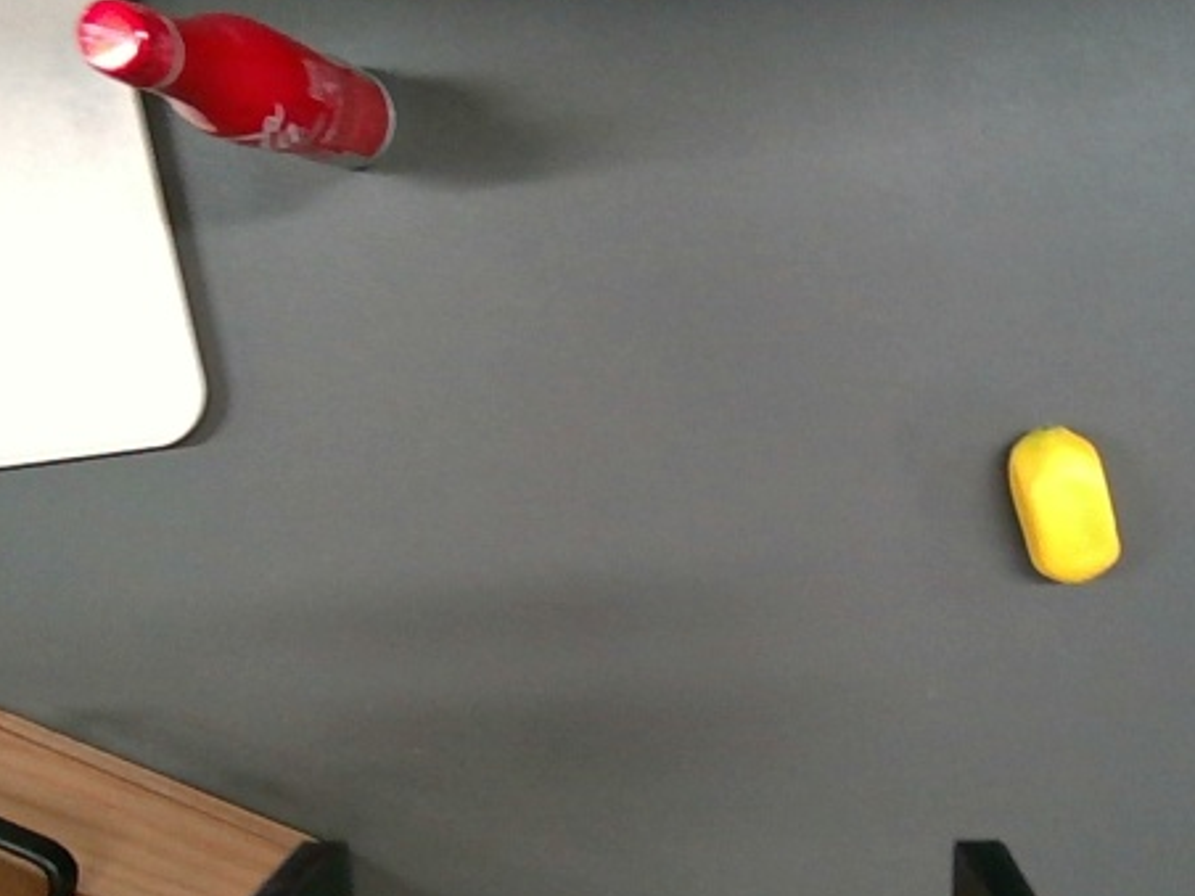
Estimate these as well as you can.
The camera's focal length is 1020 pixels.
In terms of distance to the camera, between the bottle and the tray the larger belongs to the tray.
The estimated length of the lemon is 8.3 cm.
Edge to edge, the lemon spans 4.7 cm.
